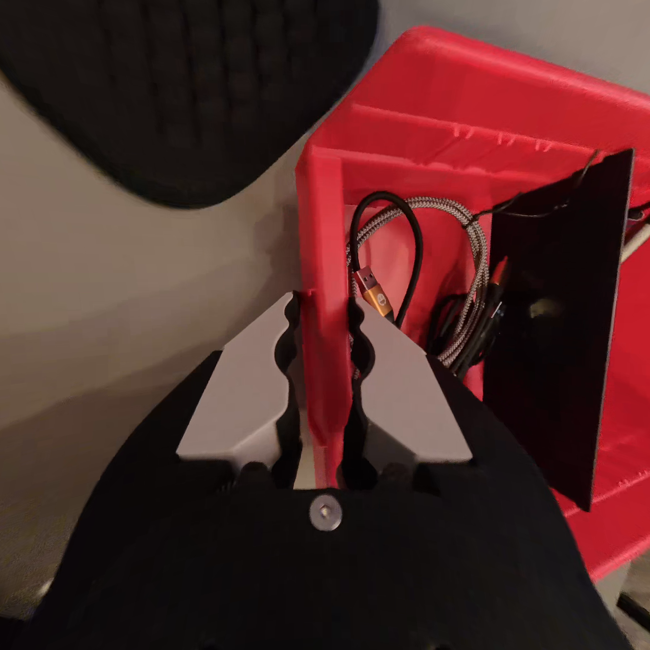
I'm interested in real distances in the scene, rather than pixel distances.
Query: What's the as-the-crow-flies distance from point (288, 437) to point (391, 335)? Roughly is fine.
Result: 5 cm
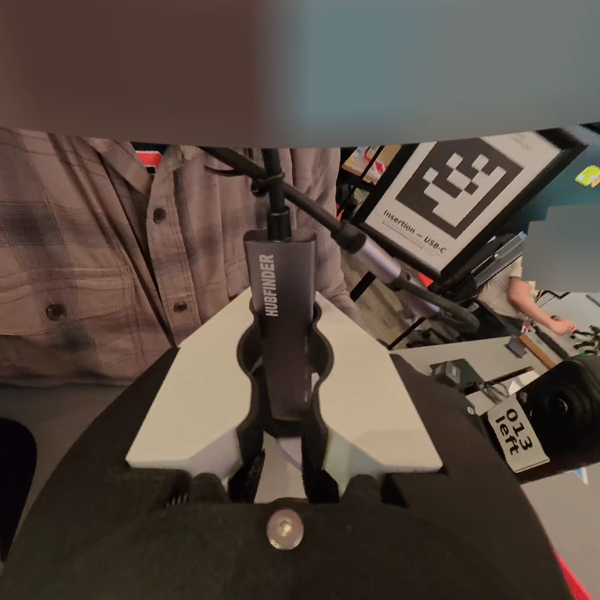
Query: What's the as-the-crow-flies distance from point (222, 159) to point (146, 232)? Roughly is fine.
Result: 19 cm
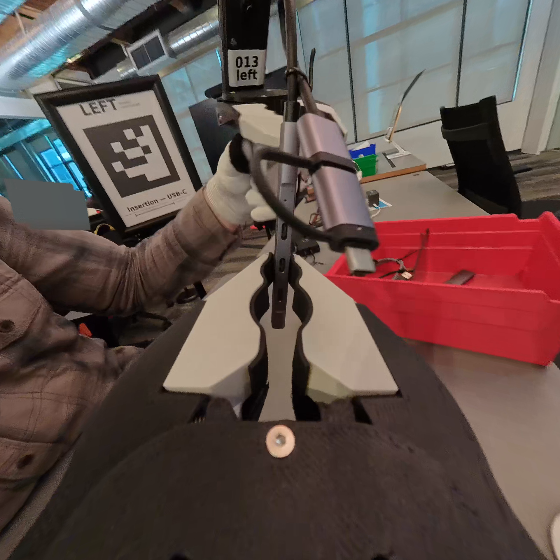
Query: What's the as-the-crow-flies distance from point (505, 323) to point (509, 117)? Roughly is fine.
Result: 533 cm
